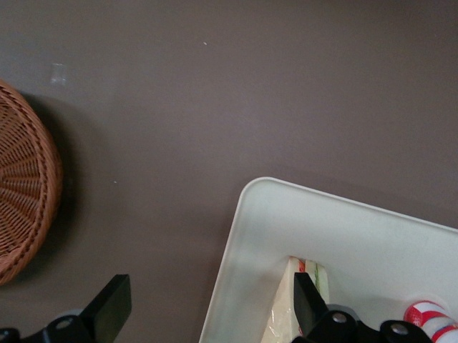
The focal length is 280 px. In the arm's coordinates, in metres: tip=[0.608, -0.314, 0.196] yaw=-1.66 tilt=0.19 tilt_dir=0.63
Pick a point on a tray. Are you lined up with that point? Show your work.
Tray: pixel (343, 229)
Spot straight below the gripper: (239, 212)
Gap right in the image: about 0.127 m
Gap up in the image: about -0.020 m
Image right, in the arm's axes = (cos(yaw), sin(yaw)) = (cos(-1.66), sin(-1.66)) = (-0.089, -0.996)
Image up, in the arm's axes = (-sin(yaw), cos(yaw)) = (0.996, -0.089)
Move = gap right * image right + gap up * image up = 0.127 * (-0.089, -0.996) + (-0.020) * (0.996, -0.089) = (-0.031, -0.125) m
Target = tip + move = (0.608, -0.314) + (-0.031, -0.125) = (0.577, -0.439) m
Length of the move = sqrt((-0.031)^2 + (-0.125)^2) = 0.129 m
Lined up (within 0.02 m)? 0.129 >= 0.02, so no
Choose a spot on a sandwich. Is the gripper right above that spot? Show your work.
Sandwich: pixel (285, 315)
Spot straight below the gripper: (239, 212)
Gap right in the image: about 0.057 m
Gap up in the image: about -0.125 m
Image right, in the arm's axes = (cos(yaw), sin(yaw)) = (cos(-1.66), sin(-1.66)) = (-0.089, -0.996)
Image up, in the arm's axes = (-sin(yaw), cos(yaw)) = (0.996, -0.089)
Move = gap right * image right + gap up * image up = 0.057 * (-0.089, -0.996) + (-0.125) * (0.996, -0.089) = (-0.130, -0.046) m
Target = tip + move = (0.608, -0.314) + (-0.130, -0.046) = (0.478, -0.360) m
Length of the move = sqrt((-0.130)^2 + (-0.046)^2) = 0.138 m
Lined up (within 0.02 m)? 0.138 >= 0.02, so no
